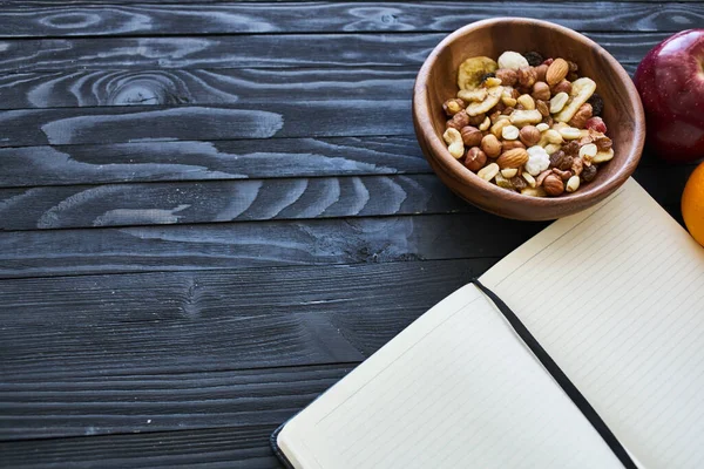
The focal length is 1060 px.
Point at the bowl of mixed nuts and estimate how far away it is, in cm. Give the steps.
Position in the image: (528, 119)
Edge pixels: (415, 83), (641, 151)
Apparent span = sqrt((641 - 415)**2 + (151 - 83)**2) = 236 px
Physical span ~ 14.1 cm
Distance from the camera = focal length * physical span / apparent span = 1060 * 14.1 / 236 = 63.3 cm
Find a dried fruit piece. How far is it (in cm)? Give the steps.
Position in the image: (577, 99)
Edge pixels: (560, 121), (590, 79)
Apparent span = sqrt((590 - 560)**2 + (121 - 79)**2) = 52 px
Physical span ~ 3.2 cm
Distance from the camera = focal length * physical span / apparent span = 1060 * 3.2 / 52 = 65.2 cm
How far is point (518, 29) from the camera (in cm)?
64.9
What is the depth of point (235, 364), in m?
0.602
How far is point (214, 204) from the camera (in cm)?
64.0
